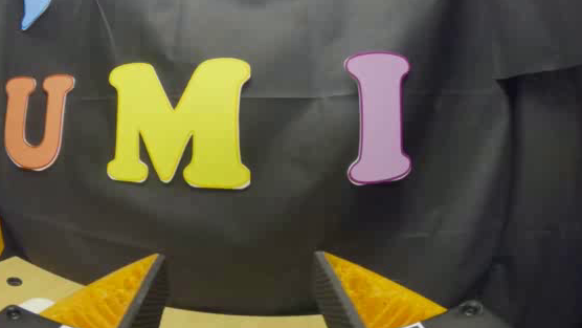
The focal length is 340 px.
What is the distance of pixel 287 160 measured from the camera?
2.364ft

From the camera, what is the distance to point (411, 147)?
74.5 centimetres

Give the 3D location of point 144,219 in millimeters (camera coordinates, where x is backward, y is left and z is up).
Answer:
(-744, 351, -167)

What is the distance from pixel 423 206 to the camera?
0.762 metres

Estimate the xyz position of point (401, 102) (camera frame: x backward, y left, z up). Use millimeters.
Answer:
(-725, -261, 153)

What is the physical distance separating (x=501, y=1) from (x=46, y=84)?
1.471m

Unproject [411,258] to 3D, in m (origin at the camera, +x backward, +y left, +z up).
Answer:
(-0.770, -0.311, -0.280)

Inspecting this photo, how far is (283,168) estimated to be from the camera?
722mm

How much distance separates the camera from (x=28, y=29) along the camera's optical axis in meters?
0.799

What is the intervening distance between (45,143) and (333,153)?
827 millimetres

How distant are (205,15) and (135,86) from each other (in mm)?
282

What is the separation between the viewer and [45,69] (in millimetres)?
792

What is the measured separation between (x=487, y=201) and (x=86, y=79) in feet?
3.919

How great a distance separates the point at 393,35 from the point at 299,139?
0.377m

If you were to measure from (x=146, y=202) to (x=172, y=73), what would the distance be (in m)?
0.370

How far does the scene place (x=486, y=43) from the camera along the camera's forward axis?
79.0cm

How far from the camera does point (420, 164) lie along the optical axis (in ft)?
2.471

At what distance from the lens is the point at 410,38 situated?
0.726 metres
